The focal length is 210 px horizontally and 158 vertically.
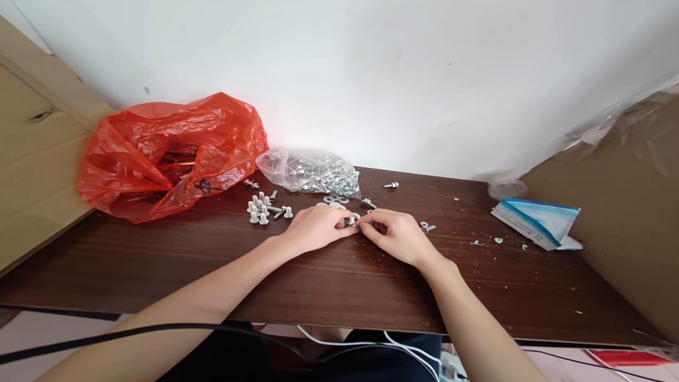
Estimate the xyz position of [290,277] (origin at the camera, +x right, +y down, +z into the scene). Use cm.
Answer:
(-6.1, 14.4, 25.0)

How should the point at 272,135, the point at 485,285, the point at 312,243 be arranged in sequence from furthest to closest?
1. the point at 272,135
2. the point at 485,285
3. the point at 312,243

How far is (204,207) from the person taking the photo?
319mm

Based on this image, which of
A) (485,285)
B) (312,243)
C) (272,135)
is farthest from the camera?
(272,135)

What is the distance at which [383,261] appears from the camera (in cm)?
29.2

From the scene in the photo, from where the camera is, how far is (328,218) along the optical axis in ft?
0.888

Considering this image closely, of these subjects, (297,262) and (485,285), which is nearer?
(297,262)

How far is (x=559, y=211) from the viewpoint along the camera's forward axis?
0.377 m

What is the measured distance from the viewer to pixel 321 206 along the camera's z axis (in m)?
0.283

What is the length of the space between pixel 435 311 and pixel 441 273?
66mm

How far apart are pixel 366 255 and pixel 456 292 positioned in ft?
0.372

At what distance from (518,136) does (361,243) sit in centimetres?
43.8

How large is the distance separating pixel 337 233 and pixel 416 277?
13.3 centimetres

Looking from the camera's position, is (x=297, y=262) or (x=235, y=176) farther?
(x=235, y=176)

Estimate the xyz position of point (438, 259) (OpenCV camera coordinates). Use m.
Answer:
(0.119, 0.110, 0.253)

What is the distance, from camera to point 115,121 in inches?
10.62

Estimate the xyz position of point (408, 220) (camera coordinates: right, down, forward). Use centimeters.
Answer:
(8.9, 5.1, 27.2)

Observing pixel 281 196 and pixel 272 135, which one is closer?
pixel 281 196

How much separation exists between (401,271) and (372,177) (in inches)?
10.42

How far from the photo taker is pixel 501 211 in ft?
1.393

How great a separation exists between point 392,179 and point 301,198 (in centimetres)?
22.3

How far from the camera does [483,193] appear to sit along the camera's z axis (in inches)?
20.32

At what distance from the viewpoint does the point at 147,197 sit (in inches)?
12.03
